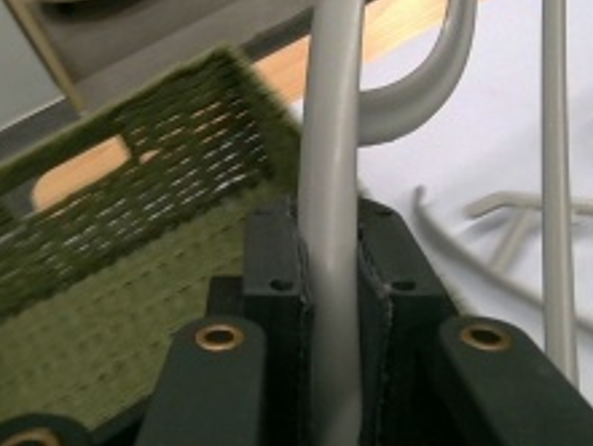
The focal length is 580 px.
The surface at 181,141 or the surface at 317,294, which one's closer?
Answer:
surface at 317,294
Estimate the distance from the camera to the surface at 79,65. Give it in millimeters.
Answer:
1653
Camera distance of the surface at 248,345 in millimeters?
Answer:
72
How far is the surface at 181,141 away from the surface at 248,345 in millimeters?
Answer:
323
